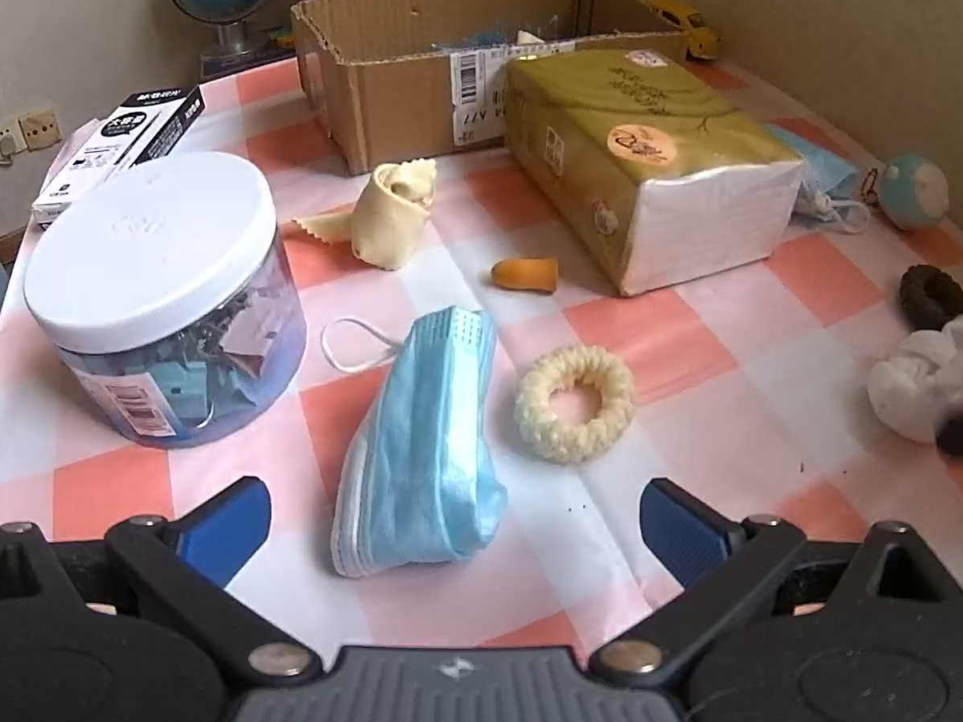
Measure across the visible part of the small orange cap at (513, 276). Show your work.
Actual size ≈ 2.9 cm
Opposite edges: (489, 276), (558, 276)
Size in pixels = 558 − 489 = 69 px
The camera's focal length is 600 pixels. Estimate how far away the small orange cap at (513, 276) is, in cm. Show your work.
Depth = focal length × actual size / size in pixels = 600 × 2.9 / 69 = 25.2 cm
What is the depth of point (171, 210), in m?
0.191
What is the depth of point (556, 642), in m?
0.155
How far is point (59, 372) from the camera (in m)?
0.234
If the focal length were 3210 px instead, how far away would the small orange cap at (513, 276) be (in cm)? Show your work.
Depth = focal length × actual size / size in pixels = 3210 × 2.9 / 69 = 134.9 cm
